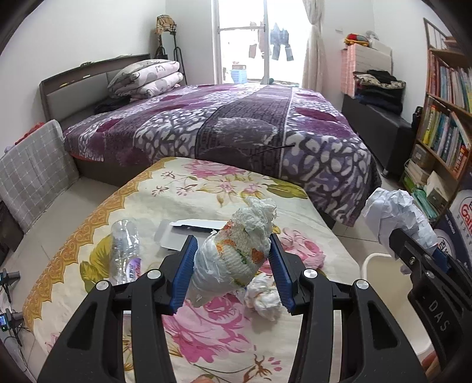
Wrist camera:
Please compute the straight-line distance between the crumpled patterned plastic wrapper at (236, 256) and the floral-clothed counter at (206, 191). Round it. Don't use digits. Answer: Thirteen inches
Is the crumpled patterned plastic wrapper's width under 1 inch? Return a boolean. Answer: False
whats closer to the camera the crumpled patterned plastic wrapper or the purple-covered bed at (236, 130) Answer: The crumpled patterned plastic wrapper
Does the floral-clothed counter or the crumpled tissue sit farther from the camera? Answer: The floral-clothed counter
